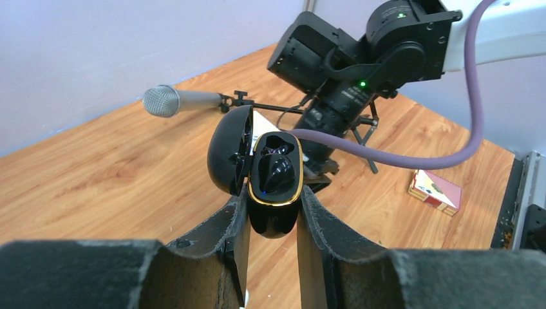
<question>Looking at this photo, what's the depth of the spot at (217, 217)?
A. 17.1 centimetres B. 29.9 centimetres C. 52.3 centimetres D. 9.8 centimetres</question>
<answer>D</answer>
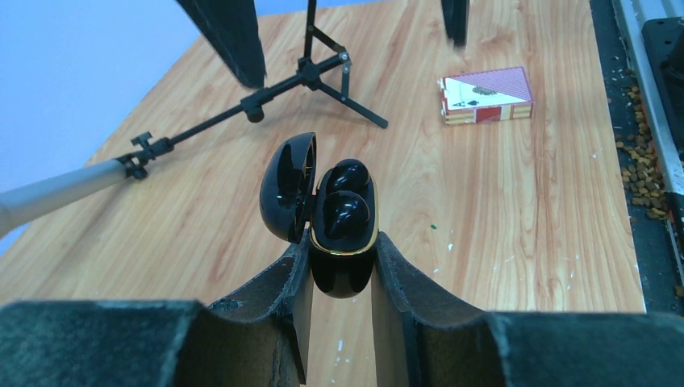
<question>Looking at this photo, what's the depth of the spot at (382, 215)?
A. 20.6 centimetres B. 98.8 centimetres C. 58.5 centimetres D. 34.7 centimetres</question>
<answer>D</answer>
